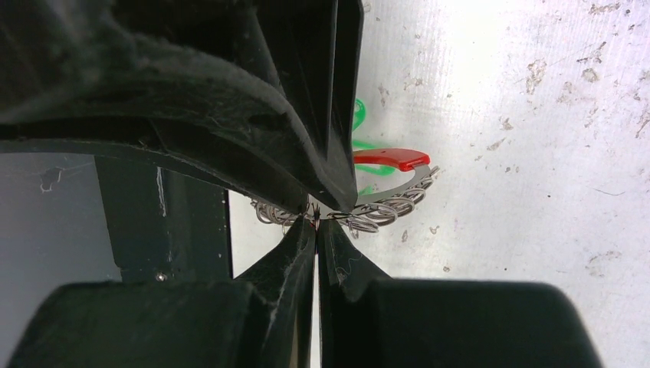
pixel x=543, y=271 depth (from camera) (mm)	259
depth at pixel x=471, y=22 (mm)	217
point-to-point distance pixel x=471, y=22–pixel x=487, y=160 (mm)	95
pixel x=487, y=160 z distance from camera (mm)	242
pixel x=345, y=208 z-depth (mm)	127
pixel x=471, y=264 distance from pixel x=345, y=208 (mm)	191
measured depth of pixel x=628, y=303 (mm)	254
